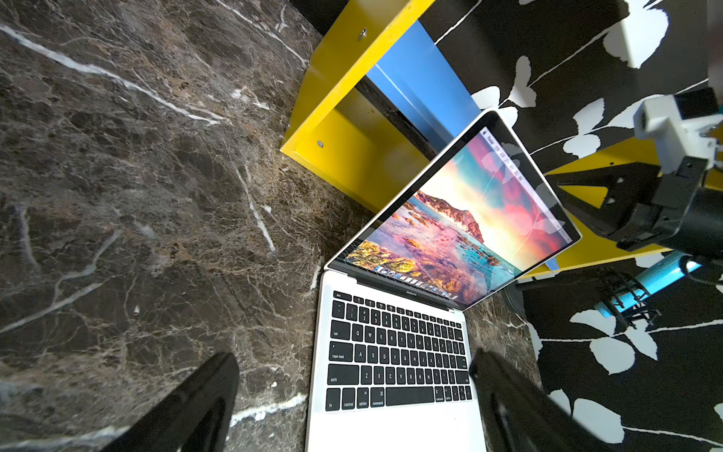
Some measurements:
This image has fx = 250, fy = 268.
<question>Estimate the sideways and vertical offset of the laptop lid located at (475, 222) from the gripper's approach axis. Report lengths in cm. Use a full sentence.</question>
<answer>The sideways and vertical offset from the gripper's axis to the laptop lid located at (475, 222) is 12.7 cm to the right and 3.4 cm down.</answer>
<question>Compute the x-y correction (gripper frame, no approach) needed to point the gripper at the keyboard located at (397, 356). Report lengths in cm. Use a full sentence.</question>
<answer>To center the keyboard located at (397, 356) on the tool axis, the gripper moves 5.2 cm to the right and 18.9 cm down.</answer>
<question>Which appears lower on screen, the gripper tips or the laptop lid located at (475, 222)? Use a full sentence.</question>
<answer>The gripper tips are lower in the picture.</answer>
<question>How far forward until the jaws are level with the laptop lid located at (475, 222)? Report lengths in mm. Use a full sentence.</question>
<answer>Along where the gripper points, the separation between its tips and the laptop lid located at (475, 222) is 173 mm.</answer>
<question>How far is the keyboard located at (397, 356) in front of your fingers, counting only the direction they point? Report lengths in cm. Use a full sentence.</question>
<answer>The axial distance from the jaws to the keyboard located at (397, 356) is 14.1 cm.</answer>
